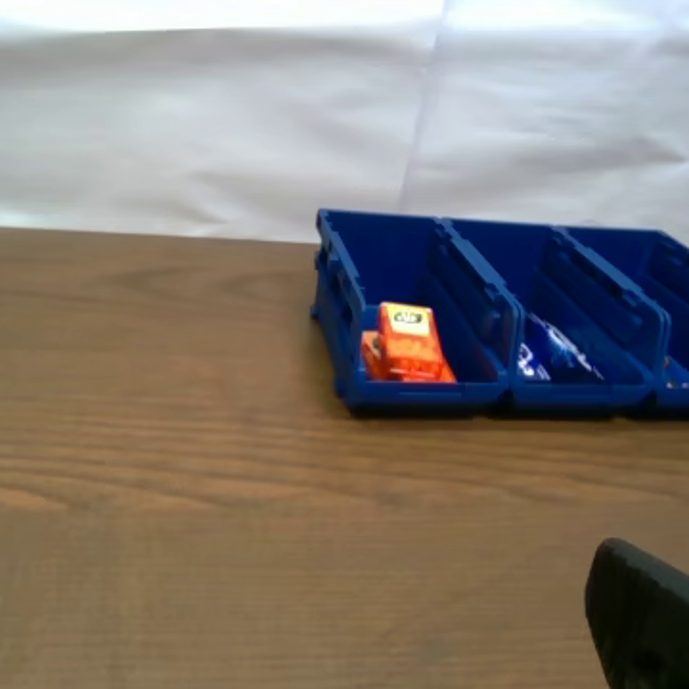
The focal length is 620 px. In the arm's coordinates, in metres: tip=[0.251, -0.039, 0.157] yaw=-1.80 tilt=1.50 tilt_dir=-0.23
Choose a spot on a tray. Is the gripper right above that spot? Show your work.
Tray: at (335, 328)
Going straight down, the gripper lands: below the picture
Offset right in the picture: about 0.036 m
Offset up in the picture: about 0.309 m
Picture right, in the arm's axes = (cos(yaw), sin(yaw)) = (cos(-1.80), sin(-1.80)) = (-0.227, -0.974)
Picture up, in the arm's axes = (-sin(yaw), cos(yaw)) = (0.974, -0.227)
Move = offset right * picture right + offset up * picture up = 0.036 * (-0.227, -0.974) + 0.309 * (0.974, -0.227) = (0.293, -0.105) m
Target = tip + move = (0.251, -0.039) + (0.293, -0.105) = (0.544, -0.144) m
Length of the move = sqrt(0.293^2 + (-0.105)^2) = 0.311 m
Lined up (within 0.02 m)? 0.311 >= 0.02, so no
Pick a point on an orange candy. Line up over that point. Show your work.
Orange candy: at (410, 345)
Going straight down, the gripper lands: below the picture
Offset right in the picture: about 0.081 m
Offset up in the picture: about 0.280 m
Picture right, in the arm's axes = (cos(yaw), sin(yaw)) = (cos(-1.80), sin(-1.80)) = (-0.227, -0.974)
Picture up, in the arm's axes = (-sin(yaw), cos(yaw)) = (0.974, -0.227)
Move = offset right * picture right + offset up * picture up = 0.081 * (-0.227, -0.974) + 0.280 * (0.974, -0.227) = (0.254, -0.142) m
Target = tip + move = (0.251, -0.039) + (0.254, -0.142) = (0.505, -0.181) m
Length of the move = sqrt(0.254^2 + (-0.142)^2) = 0.291 m
Already lined up (within 0.02 m)? 0.291 >= 0.02, so no
